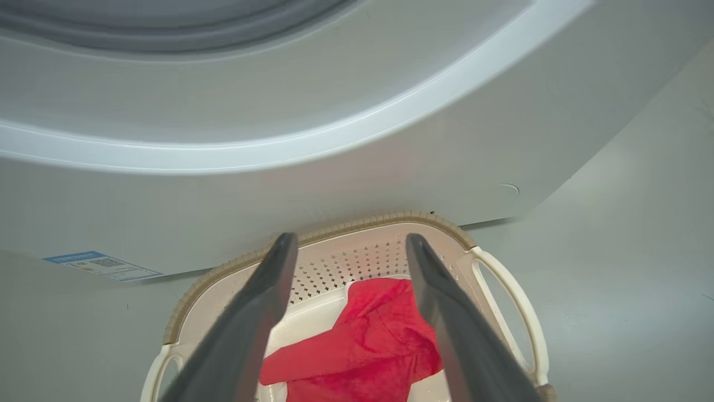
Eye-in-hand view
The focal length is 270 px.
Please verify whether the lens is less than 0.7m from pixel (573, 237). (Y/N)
Y
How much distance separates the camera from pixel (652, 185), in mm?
500mm
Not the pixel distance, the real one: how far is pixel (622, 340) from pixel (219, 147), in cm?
56.1cm
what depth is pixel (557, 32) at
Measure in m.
0.130m
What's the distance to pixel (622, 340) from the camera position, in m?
0.378m
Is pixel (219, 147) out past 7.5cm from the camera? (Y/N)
Y
